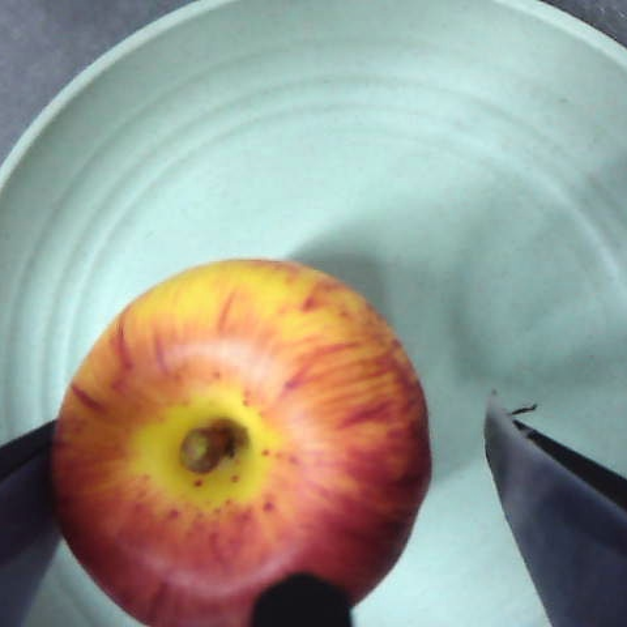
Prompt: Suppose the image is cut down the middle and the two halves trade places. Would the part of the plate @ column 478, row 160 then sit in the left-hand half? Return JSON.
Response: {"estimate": "yes"}

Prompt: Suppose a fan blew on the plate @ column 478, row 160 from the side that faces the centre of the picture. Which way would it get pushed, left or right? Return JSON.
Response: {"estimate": "right"}

